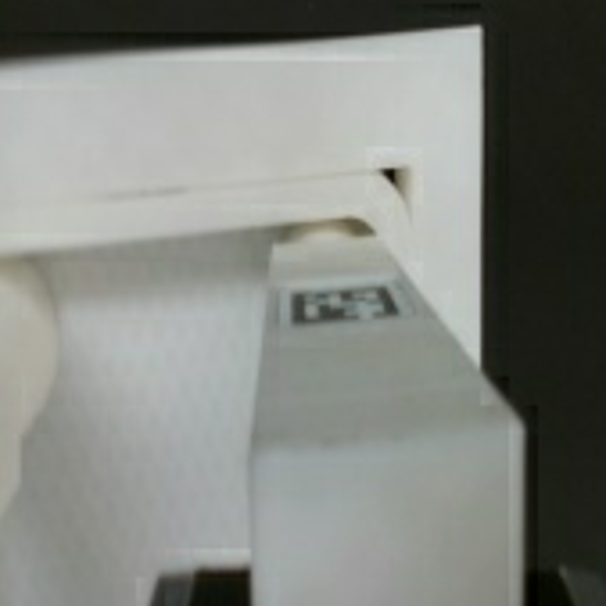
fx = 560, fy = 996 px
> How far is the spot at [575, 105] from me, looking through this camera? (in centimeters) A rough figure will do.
18 cm
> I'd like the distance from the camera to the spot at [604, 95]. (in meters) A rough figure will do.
0.18 m
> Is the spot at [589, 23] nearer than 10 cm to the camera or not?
No
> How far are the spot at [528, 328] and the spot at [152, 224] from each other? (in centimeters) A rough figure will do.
13 cm
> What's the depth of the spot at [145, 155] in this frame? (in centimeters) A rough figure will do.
16 cm
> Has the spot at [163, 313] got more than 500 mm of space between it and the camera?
No
